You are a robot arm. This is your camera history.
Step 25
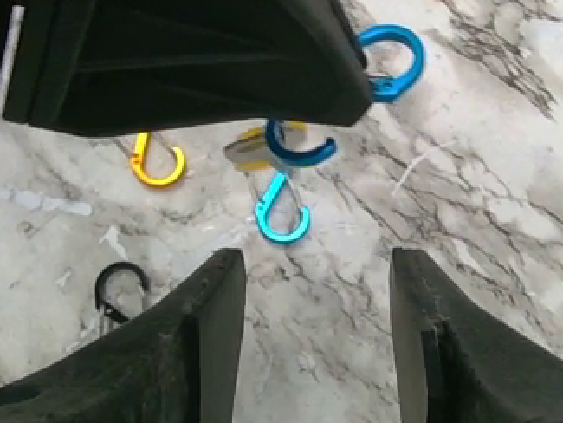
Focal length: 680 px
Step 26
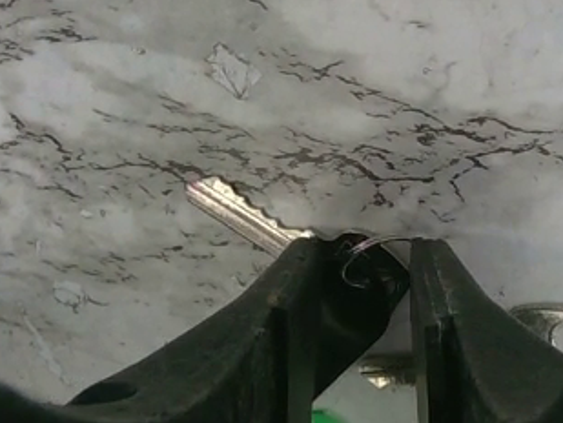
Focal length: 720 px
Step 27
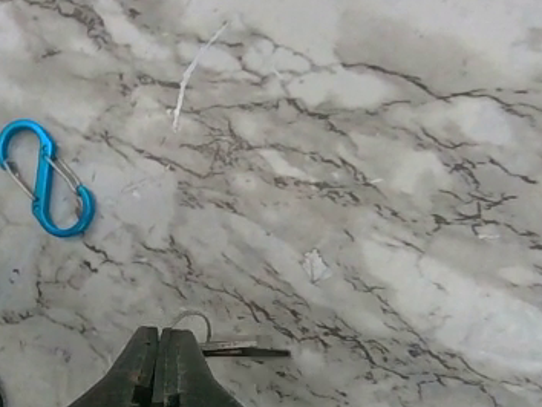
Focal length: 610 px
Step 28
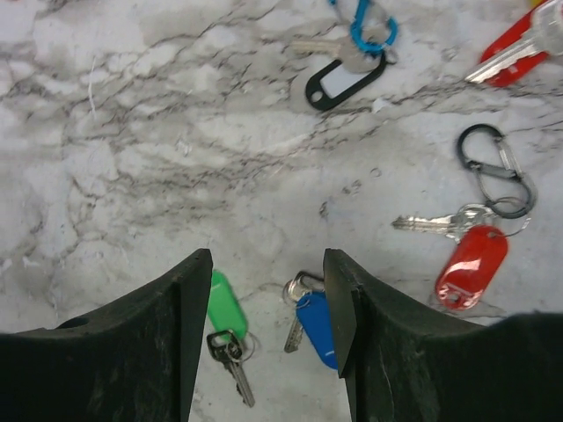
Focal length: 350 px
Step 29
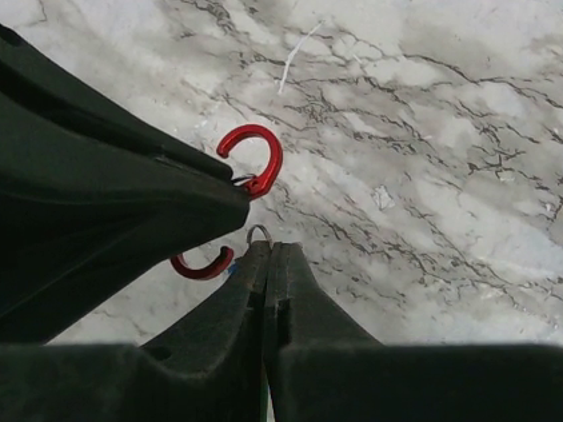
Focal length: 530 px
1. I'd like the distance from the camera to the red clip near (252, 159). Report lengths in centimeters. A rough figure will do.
26 centimeters.
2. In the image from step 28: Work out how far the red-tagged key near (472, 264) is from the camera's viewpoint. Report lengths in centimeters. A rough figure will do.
18 centimeters.
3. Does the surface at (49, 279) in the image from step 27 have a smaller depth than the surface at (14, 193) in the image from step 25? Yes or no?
Yes.
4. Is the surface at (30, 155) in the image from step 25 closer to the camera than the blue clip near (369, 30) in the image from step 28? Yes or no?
No.
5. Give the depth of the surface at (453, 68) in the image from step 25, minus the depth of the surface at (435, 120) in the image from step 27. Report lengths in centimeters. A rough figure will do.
11 centimeters.
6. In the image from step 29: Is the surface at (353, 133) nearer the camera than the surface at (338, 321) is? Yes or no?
No.
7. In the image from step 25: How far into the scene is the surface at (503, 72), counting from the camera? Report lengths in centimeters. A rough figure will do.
32 centimeters.
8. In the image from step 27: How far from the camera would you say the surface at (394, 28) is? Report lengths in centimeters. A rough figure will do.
22 centimeters.
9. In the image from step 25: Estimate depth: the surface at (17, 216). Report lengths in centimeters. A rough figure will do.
31 centimeters.
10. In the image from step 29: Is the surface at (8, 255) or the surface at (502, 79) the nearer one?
The surface at (8, 255).
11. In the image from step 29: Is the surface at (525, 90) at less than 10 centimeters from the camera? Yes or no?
No.
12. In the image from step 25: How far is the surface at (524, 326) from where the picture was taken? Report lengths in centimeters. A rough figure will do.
28 centimeters.
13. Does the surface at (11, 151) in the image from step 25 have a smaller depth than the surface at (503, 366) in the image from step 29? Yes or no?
No.
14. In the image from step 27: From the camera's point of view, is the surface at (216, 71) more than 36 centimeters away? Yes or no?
No.
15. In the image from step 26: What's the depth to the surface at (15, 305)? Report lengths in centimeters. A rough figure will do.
19 centimeters.
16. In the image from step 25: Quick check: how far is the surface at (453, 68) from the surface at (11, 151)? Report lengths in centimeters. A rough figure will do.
21 centimeters.
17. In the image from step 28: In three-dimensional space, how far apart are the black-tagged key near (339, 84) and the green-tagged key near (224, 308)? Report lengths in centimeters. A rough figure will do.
15 centimeters.
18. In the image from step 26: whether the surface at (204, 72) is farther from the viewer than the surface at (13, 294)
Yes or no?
No.
